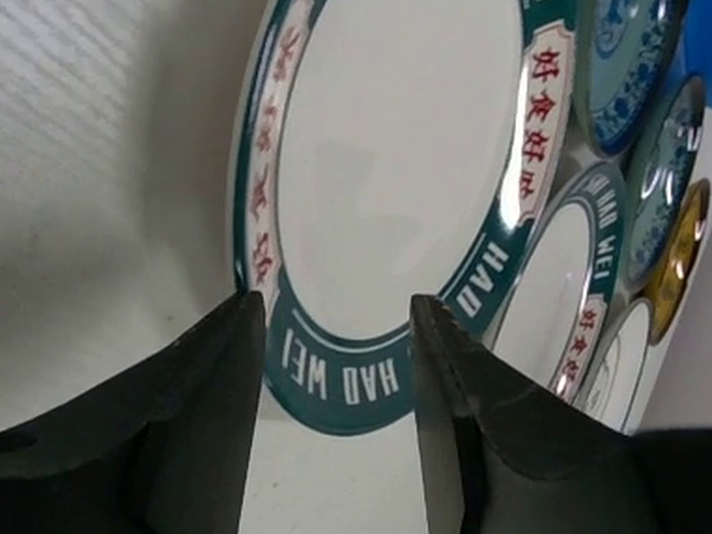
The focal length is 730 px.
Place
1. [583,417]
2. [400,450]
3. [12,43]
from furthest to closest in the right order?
[400,450]
[12,43]
[583,417]

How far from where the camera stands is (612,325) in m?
0.506

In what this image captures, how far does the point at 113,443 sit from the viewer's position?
7.2 cm

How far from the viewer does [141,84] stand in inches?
5.54

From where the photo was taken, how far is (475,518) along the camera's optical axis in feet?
0.250

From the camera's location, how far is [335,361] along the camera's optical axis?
8.60 inches

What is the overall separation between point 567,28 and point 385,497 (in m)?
0.196

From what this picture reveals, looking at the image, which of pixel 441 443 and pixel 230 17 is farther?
pixel 230 17

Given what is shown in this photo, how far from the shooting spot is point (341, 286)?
0.717ft

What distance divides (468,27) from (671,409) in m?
0.746

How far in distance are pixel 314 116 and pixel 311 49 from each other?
18 mm

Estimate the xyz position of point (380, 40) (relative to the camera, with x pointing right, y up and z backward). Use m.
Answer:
(0.007, 0.062, -0.195)

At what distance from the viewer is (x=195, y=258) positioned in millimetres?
168

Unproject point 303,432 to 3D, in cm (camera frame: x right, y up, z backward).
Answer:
(-1.6, -5.1, -23.1)

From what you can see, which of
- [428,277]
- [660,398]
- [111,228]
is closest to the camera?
[111,228]

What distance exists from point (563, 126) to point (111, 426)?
251mm

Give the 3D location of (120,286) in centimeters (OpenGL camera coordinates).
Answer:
(-4.9, -0.4, -15.3)

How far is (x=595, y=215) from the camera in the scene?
0.388 meters

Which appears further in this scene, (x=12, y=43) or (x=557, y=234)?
(x=557, y=234)

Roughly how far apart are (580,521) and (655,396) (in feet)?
2.935

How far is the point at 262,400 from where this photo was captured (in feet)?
0.674
